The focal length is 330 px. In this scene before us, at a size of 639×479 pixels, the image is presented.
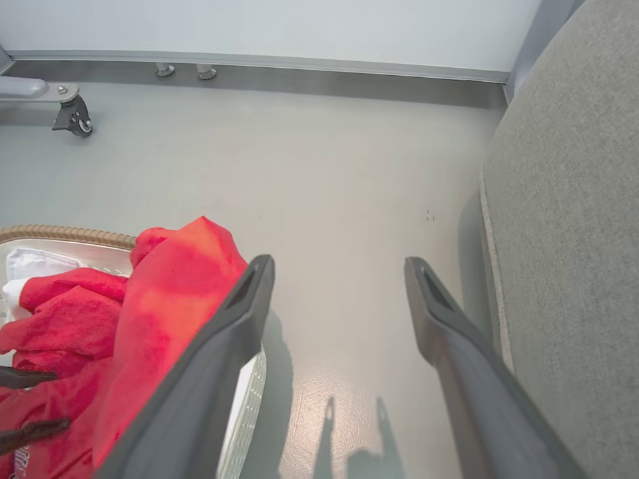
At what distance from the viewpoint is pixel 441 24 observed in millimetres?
469

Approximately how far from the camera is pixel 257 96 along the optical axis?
0.621m

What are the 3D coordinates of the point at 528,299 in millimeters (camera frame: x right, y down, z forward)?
(146, 42, 225)

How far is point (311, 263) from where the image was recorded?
42.8 centimetres

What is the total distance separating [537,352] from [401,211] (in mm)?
281

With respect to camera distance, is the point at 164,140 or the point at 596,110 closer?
the point at 596,110

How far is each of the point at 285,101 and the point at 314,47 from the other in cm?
11.2

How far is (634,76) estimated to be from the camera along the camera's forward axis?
16.2 cm

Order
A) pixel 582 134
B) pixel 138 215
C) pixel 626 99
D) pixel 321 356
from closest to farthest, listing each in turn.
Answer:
pixel 626 99 → pixel 582 134 → pixel 321 356 → pixel 138 215

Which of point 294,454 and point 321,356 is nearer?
point 294,454

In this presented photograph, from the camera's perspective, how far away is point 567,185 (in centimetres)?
19.5

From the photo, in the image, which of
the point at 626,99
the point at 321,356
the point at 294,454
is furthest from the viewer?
the point at 321,356

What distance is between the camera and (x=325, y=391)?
348 millimetres

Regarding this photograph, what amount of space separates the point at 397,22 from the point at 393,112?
140 millimetres

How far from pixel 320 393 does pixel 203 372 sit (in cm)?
31.2

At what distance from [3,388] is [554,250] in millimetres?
426

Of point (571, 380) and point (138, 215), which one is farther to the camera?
point (138, 215)

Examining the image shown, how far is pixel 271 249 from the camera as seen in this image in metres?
0.443

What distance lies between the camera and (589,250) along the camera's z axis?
0.171 meters

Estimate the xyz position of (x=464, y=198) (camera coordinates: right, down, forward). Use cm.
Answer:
(21.1, -5.9, 47.1)

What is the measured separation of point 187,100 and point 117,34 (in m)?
0.149

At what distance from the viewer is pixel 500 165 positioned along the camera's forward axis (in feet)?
0.969

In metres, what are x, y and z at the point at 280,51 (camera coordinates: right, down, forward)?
(-0.065, -0.313, 0.540)
